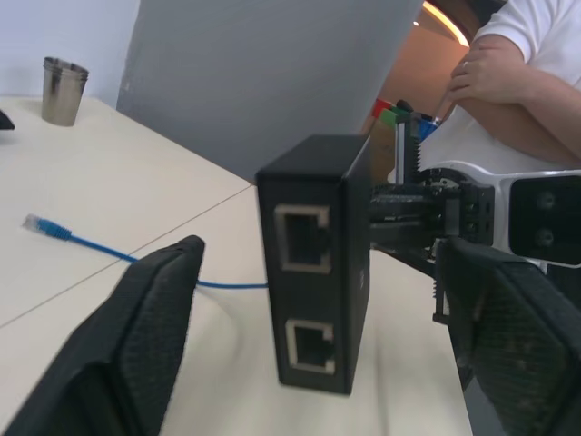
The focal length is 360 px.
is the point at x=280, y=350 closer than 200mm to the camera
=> yep
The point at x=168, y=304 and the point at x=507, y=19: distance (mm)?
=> Looks like 791mm.
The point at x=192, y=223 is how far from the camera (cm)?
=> It's 48.2cm away.
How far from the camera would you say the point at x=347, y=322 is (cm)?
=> Approximately 9.8cm.
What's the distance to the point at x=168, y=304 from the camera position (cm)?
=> That's 7.5cm.
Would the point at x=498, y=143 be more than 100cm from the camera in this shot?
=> nope
